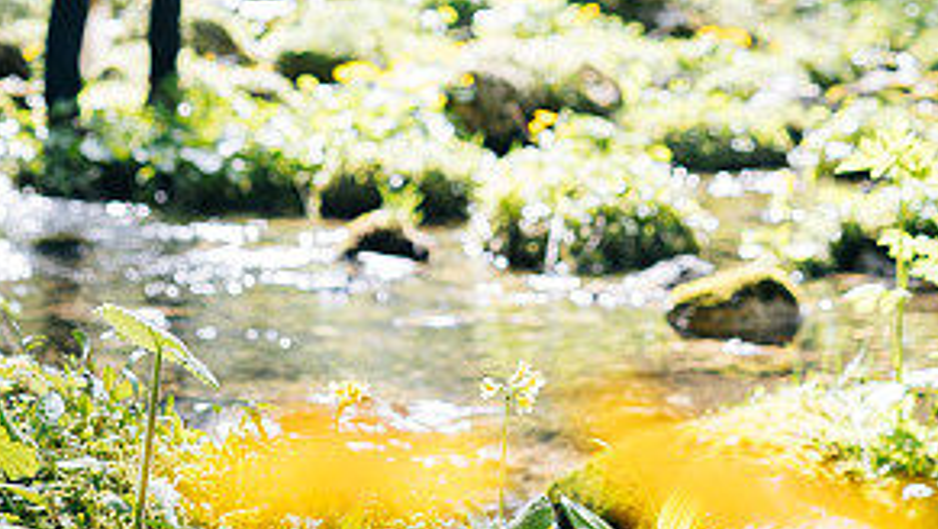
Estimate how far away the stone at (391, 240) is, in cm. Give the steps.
Edges: (341, 247), (430, 253)
Actual span ≈ 38.6 cm
Span in pixels = √((430 - 341)² + (253 - 247)²) = 89 px
Focal length ≈ 1480 px
Depth = focal length · actual span / span in pixels = 1480 · 38.6 / 89 = 641.9 cm
